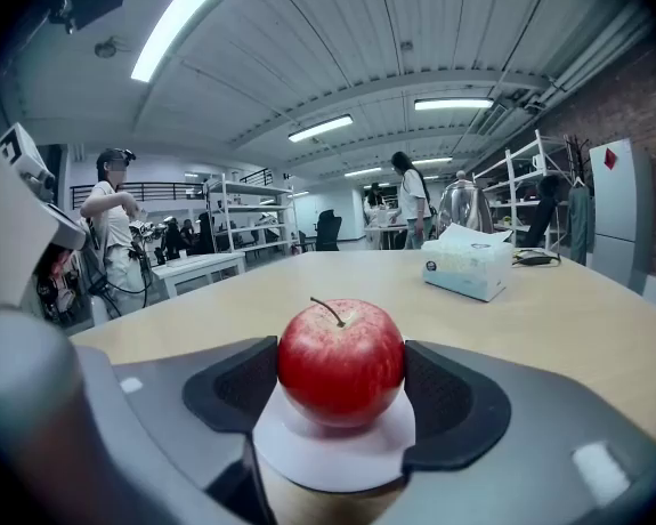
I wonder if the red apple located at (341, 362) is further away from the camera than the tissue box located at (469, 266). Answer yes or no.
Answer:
No.
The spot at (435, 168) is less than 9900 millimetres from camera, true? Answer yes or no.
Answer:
Yes.
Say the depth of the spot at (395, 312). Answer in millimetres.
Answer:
224
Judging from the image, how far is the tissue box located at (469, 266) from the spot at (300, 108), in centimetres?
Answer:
319.7
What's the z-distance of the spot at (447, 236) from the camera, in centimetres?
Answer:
27.7
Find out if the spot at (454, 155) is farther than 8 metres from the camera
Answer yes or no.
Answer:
No.
